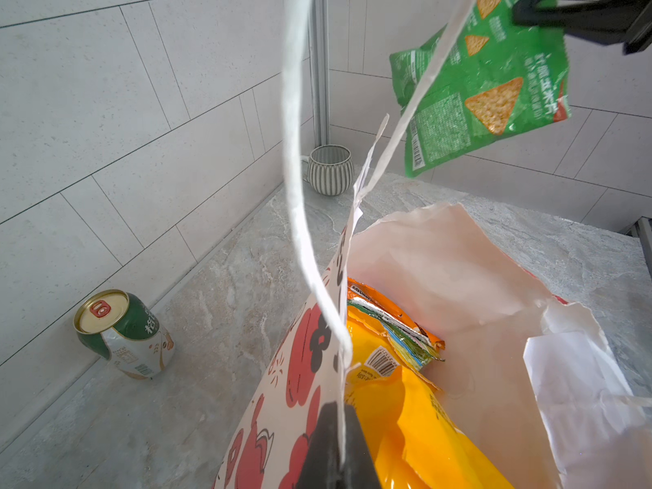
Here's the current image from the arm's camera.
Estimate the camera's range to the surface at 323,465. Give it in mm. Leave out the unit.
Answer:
60
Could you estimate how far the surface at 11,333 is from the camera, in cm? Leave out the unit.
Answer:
31.6
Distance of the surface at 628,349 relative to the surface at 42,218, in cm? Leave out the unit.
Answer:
77.4
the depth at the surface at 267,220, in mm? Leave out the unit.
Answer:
574
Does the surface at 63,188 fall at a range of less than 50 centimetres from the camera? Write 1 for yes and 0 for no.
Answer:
1
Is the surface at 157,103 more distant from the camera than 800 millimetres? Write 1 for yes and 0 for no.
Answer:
0
